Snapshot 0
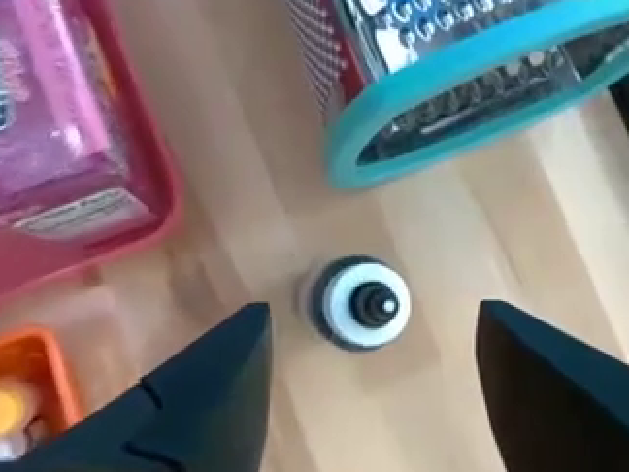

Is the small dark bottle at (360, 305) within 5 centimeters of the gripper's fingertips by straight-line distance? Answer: No.
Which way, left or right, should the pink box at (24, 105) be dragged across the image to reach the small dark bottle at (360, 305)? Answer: right
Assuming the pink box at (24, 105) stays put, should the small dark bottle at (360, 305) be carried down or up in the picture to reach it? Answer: up
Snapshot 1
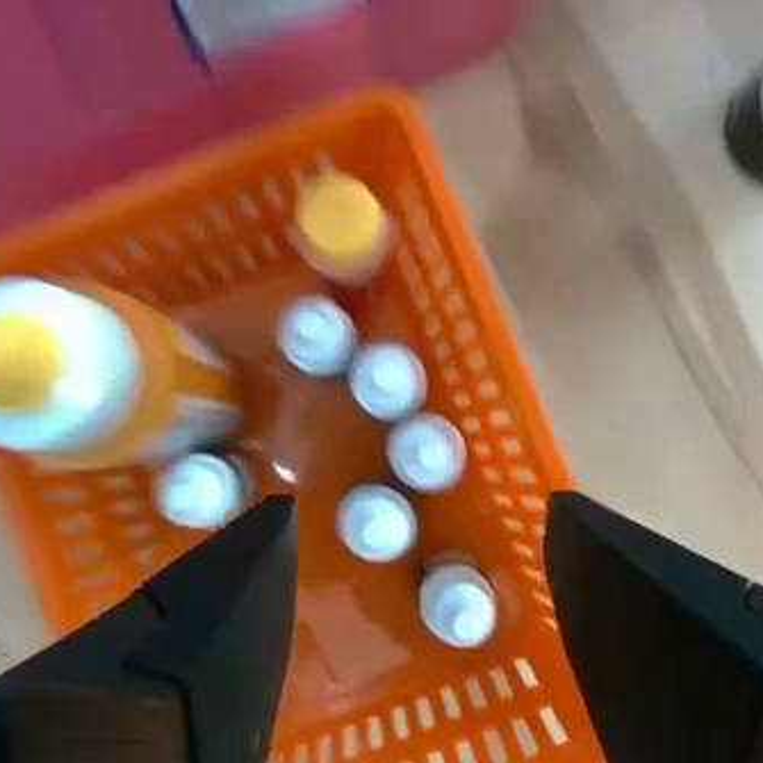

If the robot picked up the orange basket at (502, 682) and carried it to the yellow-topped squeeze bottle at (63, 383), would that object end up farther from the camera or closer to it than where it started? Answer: closer
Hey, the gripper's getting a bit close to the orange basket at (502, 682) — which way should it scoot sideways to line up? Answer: right
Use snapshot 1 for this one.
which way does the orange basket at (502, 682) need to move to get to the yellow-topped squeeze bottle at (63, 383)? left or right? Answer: left
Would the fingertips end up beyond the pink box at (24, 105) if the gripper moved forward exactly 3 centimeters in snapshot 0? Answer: No.
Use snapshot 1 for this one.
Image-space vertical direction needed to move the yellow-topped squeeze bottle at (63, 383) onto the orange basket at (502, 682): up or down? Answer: down
